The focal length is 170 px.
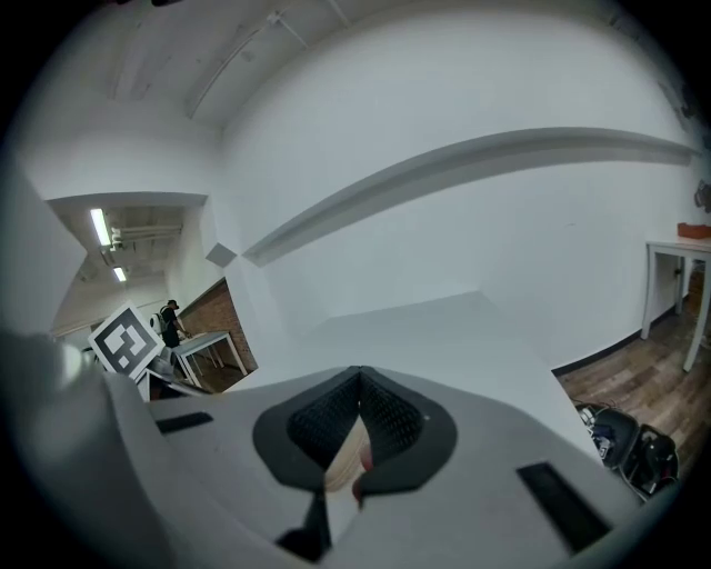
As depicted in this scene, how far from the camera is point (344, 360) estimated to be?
62.0cm

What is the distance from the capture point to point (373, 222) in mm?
1005

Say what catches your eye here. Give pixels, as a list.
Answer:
- small white side table (652, 278)

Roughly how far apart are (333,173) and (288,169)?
0.422 meters

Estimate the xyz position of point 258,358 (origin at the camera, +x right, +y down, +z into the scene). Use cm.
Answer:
(-115.5, 85.4, 169.9)

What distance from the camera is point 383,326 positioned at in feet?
2.706

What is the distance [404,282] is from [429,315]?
288 millimetres

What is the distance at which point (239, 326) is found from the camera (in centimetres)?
221.1

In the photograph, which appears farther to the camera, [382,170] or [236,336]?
[236,336]

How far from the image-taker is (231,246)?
4.586 ft

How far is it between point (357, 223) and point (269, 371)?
0.960 metres

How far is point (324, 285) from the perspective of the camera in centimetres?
126.4

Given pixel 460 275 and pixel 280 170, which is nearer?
pixel 460 275

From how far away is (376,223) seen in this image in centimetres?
100.1

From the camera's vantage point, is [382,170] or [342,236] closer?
[382,170]

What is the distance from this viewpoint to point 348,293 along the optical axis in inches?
46.81

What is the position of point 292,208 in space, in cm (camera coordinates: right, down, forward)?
(-45.4, -53.6, 107.4)

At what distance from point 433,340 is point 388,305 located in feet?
1.742
